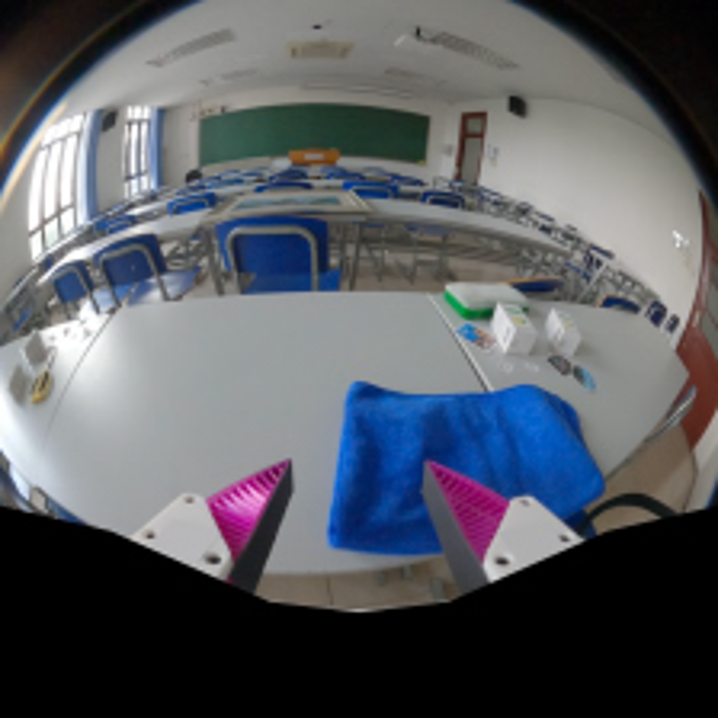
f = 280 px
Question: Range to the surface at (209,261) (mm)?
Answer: I'd say 1100 mm.

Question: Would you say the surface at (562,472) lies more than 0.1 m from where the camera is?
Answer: Yes

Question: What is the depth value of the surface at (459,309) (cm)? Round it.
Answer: 43 cm or so.

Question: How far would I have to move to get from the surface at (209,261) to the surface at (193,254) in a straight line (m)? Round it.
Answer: About 1.00 m.

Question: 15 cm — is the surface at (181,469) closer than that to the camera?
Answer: No

